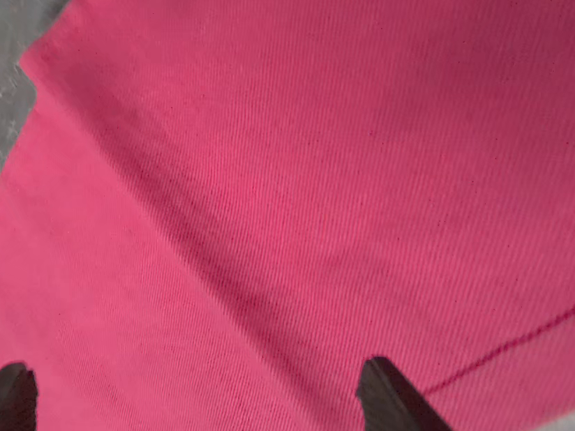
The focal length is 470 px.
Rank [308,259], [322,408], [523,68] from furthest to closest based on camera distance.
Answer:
[322,408]
[308,259]
[523,68]

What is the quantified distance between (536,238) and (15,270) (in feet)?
0.890

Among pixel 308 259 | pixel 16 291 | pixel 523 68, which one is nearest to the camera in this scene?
pixel 523 68

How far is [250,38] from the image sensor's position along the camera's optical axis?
0.159 metres

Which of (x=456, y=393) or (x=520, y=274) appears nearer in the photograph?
(x=520, y=274)

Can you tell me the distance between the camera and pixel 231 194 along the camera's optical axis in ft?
0.601

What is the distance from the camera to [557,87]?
0.430 feet

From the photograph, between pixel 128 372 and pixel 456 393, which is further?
pixel 128 372

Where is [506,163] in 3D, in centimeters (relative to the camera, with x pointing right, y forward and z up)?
(5.8, 14.2, 1.5)

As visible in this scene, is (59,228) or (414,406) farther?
(59,228)

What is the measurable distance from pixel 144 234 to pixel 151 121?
5.2cm

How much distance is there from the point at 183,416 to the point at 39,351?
0.117 meters

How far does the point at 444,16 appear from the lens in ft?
0.441

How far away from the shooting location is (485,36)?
0.435ft

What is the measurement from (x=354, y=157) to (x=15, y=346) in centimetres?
27.2

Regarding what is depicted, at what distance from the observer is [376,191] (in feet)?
0.527

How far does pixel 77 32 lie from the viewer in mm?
191

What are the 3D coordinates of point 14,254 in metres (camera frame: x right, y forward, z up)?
(-0.169, 0.270, -0.024)

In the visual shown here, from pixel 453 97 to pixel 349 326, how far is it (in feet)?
0.273

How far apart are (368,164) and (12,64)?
0.625 feet

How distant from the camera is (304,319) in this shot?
19.0 centimetres

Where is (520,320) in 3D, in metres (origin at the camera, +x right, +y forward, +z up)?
(0.065, 0.157, -0.026)

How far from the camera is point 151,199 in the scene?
202 millimetres
